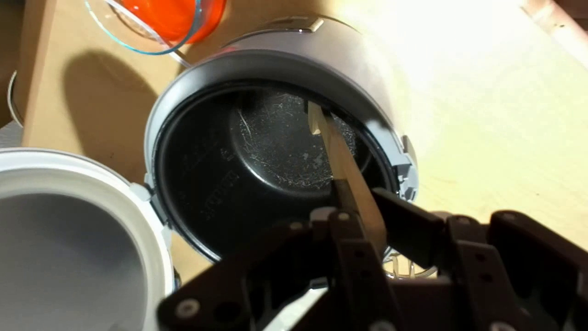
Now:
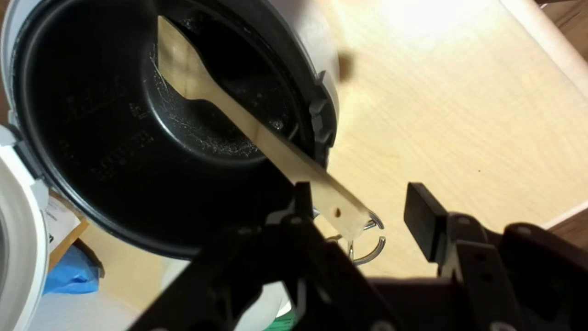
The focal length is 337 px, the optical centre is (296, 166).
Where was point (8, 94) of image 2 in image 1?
[148, 163]
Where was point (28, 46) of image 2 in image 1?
[169, 129]
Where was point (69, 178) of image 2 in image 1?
[186, 221]
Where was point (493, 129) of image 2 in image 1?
[551, 157]
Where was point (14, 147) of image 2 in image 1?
[150, 201]
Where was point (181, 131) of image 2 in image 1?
[261, 168]
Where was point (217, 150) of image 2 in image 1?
[291, 183]
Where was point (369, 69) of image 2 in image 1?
[429, 106]
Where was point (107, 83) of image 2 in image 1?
[207, 137]
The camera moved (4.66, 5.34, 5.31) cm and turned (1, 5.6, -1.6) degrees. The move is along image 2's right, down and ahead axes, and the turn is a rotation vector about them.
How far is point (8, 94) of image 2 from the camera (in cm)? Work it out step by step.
Match in image 1: (148, 163)
Lens distortion: small
Without the rotation = (148, 163) rotated by (-1, -5.6, 1.6) degrees = (107, 164)
Parallax in x = 107 − 8 = 99 px
Pixels from centre = 107 − 296 = -189 px
Depth = (focal length × move right − pixels from centre × move ahead) / parallax = (337 × 4.66 − (-189) × 5.31) / 99 = (1570.42 − (-1003.59)) / 99 = 2574.01 / 99 = 26.0 cm
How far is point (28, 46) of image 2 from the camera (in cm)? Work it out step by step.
Match in image 1: (169, 129)
Lens distortion: small
Without the rotation = (169, 129) rotated by (-1, -5.6, 1.6) degrees = (131, 129)
Parallax in x = 131 − 28 = 103 px
Pixels from centre = 131 − 296 = -165 px
Depth = (focal length × move right − pixels from centre × move ahead) / parallax = (337 × 4.66 − (-165) × 5.31) / 103 = (1570.42 − (-876.15)) / 103 = 2446.57 / 103 = 23.8 cm
